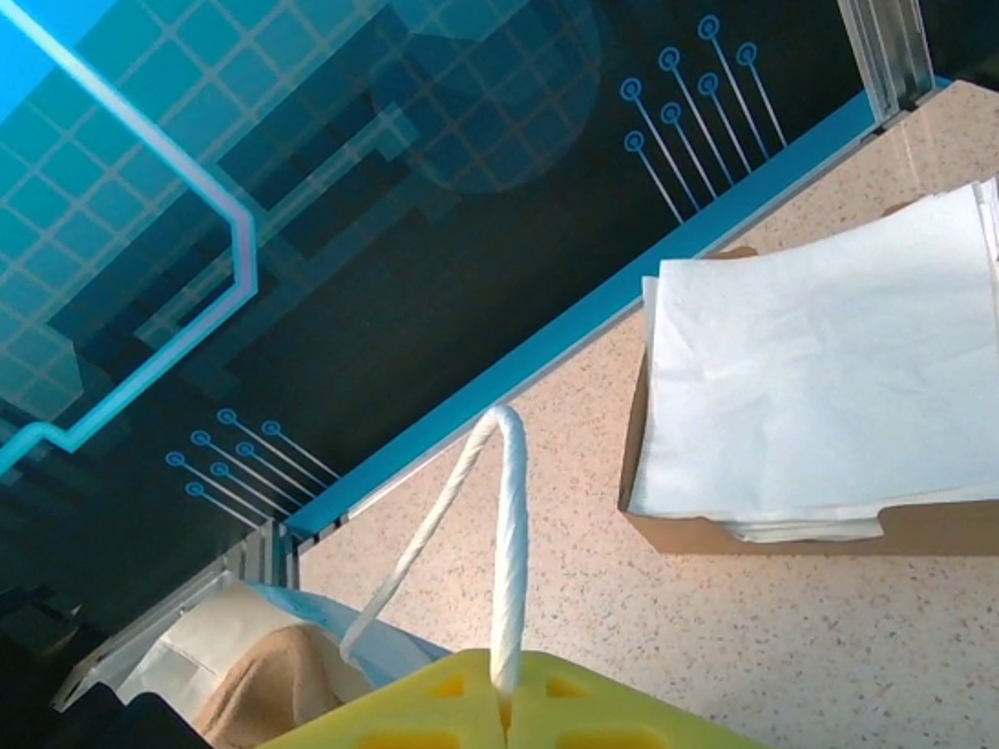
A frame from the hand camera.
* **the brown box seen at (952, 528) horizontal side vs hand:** Right
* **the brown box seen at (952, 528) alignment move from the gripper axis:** 218 millimeters right, 126 millimeters down
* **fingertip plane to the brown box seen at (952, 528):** 217 millimeters
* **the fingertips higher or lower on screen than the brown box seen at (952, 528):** Lower
